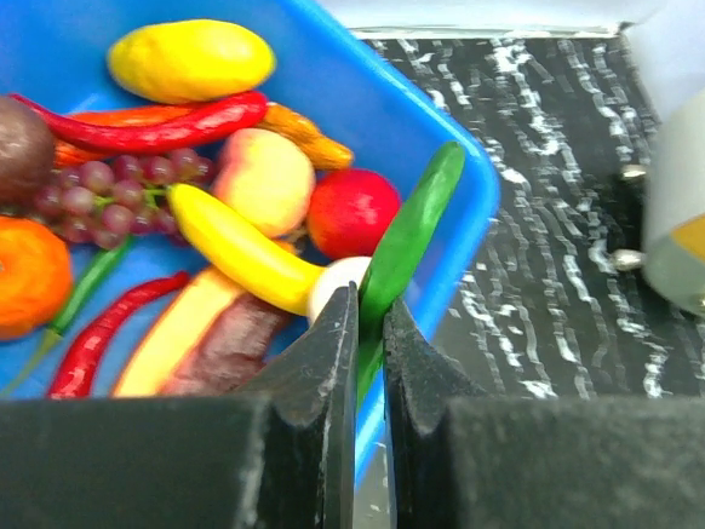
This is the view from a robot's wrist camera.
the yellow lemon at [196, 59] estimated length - 11.8 centimetres
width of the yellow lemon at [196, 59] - 5.1 centimetres
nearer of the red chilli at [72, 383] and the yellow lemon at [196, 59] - The red chilli
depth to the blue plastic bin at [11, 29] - 28.8 centimetres
